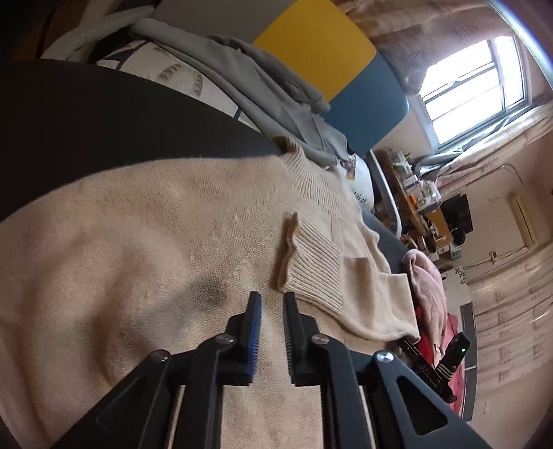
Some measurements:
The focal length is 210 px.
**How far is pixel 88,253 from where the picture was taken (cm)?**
9.0

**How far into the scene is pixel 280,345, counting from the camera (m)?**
0.156

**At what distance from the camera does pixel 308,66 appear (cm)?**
54.4

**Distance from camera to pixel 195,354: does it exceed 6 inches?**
no

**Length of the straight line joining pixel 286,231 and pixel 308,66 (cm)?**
68.9

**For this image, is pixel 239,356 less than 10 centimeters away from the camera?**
yes

